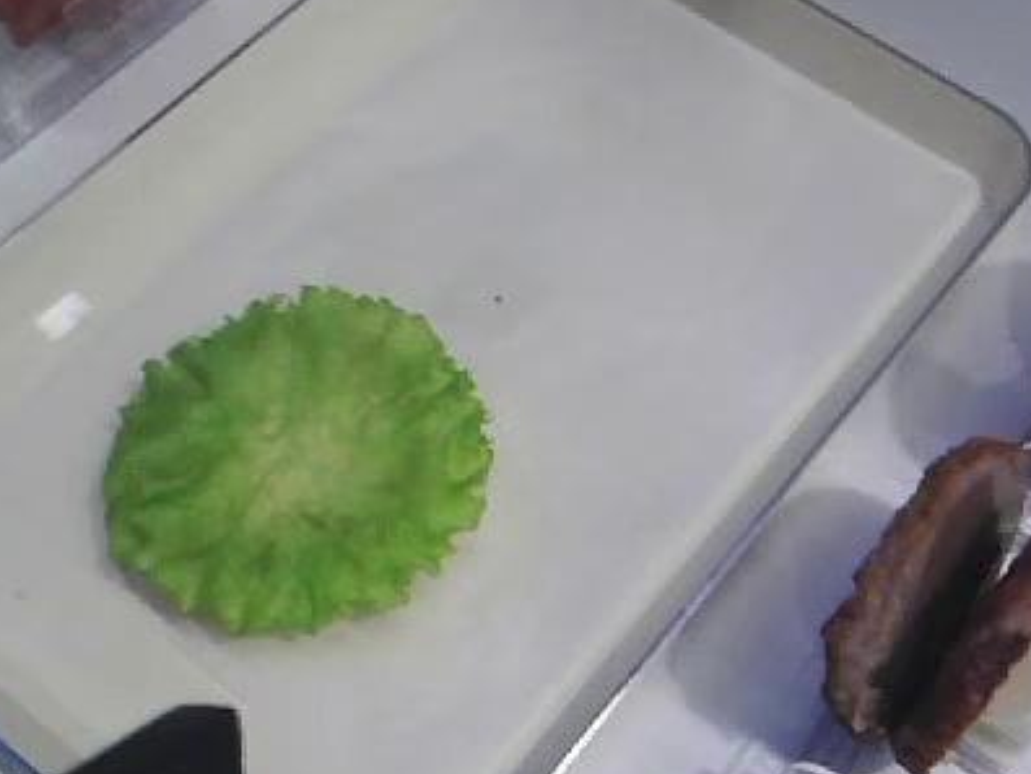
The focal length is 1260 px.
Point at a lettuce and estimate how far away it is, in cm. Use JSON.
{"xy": [302, 455], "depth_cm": 38.9}
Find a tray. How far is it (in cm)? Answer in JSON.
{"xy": [666, 196], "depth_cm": 45.7}
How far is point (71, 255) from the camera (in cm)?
42.7
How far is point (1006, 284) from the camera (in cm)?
45.1
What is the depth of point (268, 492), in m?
0.38
